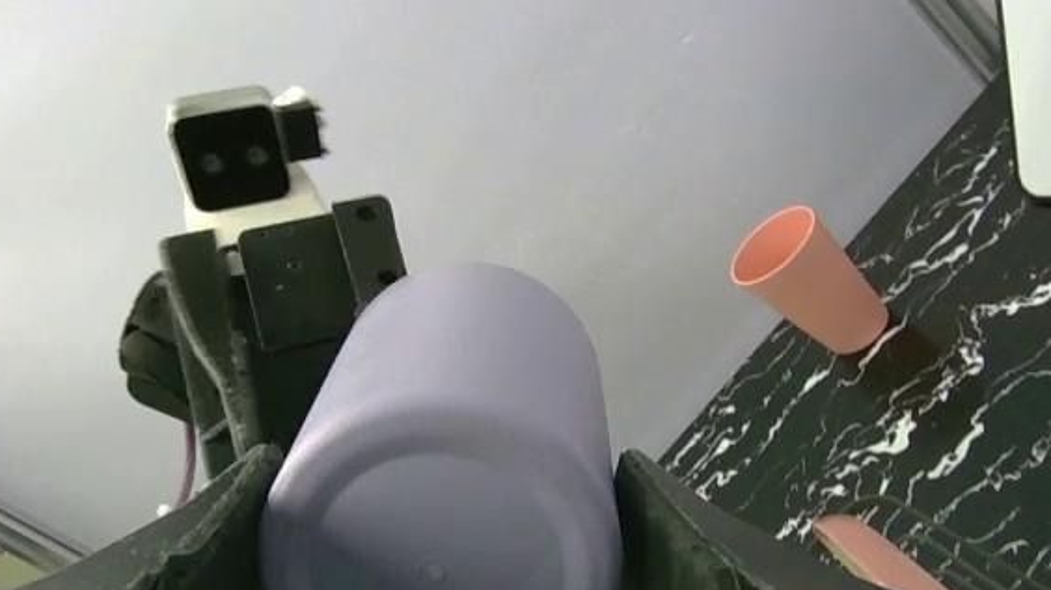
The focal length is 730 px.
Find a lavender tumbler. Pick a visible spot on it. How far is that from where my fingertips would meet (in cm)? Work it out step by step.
Where the fingertips would meet: pixel (453, 460), depth ≈ 14.9 cm
Lavender tumbler: pixel (440, 533), depth ≈ 11.1 cm
Forward = object depth - fingertip depth = 11.1 - 14.9 = -3.8 cm
Right of the fingertips ≈ -0.1 cm
Down from the fingertips ≈ 0.6 cm
Distance = √(forward² + right² + down²) = √((-3.8)² + (-0.1)² + 0.6²) = 3.8 cm
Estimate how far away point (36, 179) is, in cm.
69.0
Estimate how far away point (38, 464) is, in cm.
77.2
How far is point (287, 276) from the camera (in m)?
0.273
